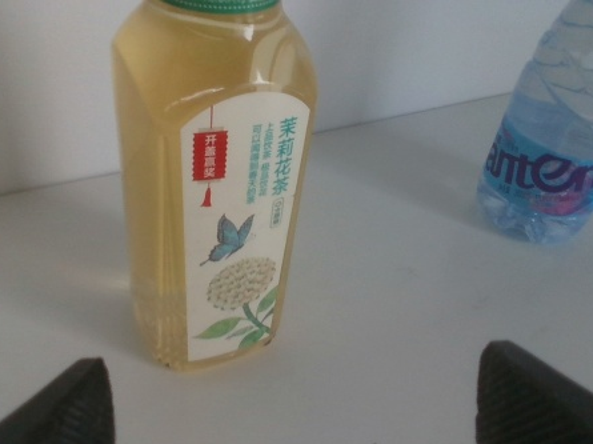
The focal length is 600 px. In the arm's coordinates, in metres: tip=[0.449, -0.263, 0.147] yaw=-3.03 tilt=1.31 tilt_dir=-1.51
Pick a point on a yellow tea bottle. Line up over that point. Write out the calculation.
Yellow tea bottle: pixel (212, 187)
Where the gripper would land: below the picture
Offset right in the picture ≈ -0.023 m
Offset up in the picture ≈ 0.083 m
Picture right, in the arm's axes = (cos(yaw), sin(yaw)) = (cos(-3.03), sin(-3.03)) = (-0.994, -0.111)
Picture up, in the arm's axes = (-sin(yaw), cos(yaw)) = (0.111, -0.994)
Move = offset right × picture right + offset up × picture up = -0.023 × (-0.994, -0.111) + 0.083 × (0.111, -0.994) = (0.032, -0.080) m
Target = tip + move = (0.449, -0.263) + (0.032, -0.080) = (0.481, -0.343) m
Length of the move = √(0.032² + (-0.080)²) = 0.086 m
Lined up before the move (within 0.02 m)? 0.086 ≥ 0.02, so no
